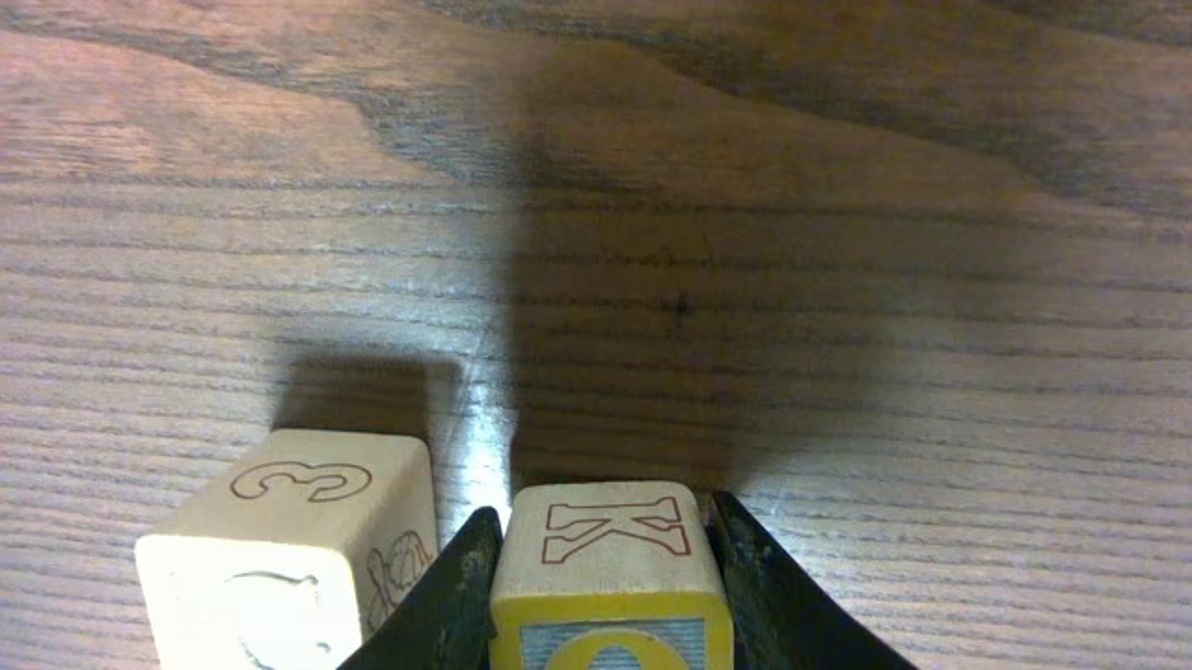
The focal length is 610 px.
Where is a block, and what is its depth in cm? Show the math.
Pixel: (609, 602)
Opposite edges: (496, 576), (717, 576)
Size in pixels = 717 - 496 = 221 px
Real size ≈ 2.8 cm
Distance from the camera = focal length × real size / size in pixels = 610 × 2.8 / 221 = 7.7 cm
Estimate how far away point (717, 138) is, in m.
0.085
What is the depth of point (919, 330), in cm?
9.1
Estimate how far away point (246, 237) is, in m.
0.096
